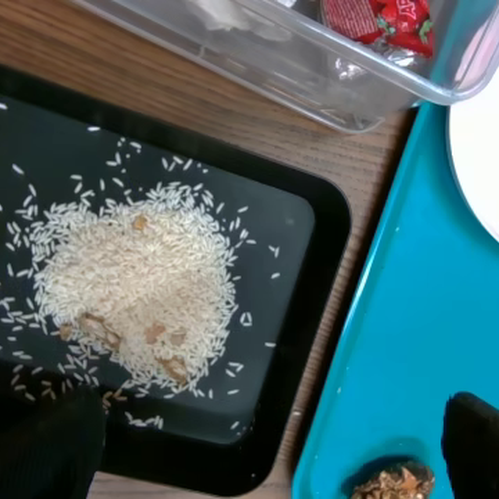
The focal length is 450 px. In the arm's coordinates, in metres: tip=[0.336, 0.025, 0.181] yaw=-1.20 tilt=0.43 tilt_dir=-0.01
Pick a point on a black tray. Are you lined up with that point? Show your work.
Black tray: pixel (186, 456)
Spot straight below the gripper: (224, 288)
Offset right in the picture ≈ -0.023 m
Offset up in the picture ≈ -0.101 m
Picture right, in the arm's axes = (cos(yaw), sin(yaw)) = (cos(-1.20), sin(-1.20)) = (0.362, -0.932)
Picture up, in the arm's axes = (-sin(yaw), cos(yaw)) = (0.932, 0.362)
Move = offset right × picture right + offset up × picture up = -0.023 × (0.362, -0.932) + (-0.101) × (0.932, 0.362) = (-0.102, -0.015) m
New position = tip + move = (0.336, 0.025) + (-0.102, -0.015) = (0.234, 0.010) m
Distance to move = √((-0.102)² + (-0.015)²) = 0.103 m
Lined up (within 0.02 m)? 0.103 ≥ 0.02, so no
